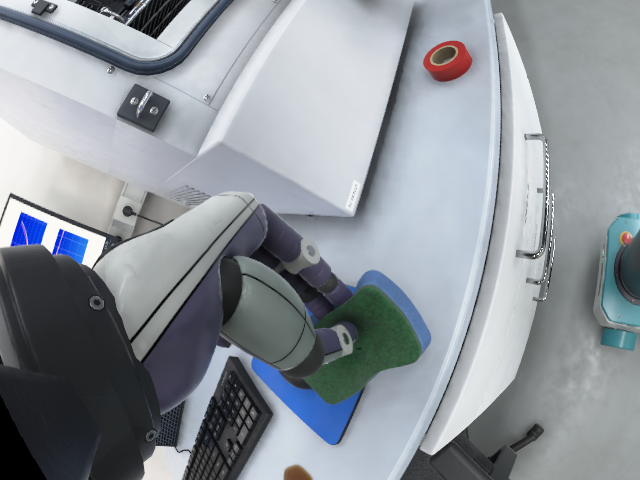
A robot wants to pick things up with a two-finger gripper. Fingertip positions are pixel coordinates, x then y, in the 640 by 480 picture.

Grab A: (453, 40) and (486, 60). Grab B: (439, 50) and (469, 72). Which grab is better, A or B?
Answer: B

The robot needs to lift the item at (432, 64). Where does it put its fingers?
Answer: [[423, 77], [476, 49]]

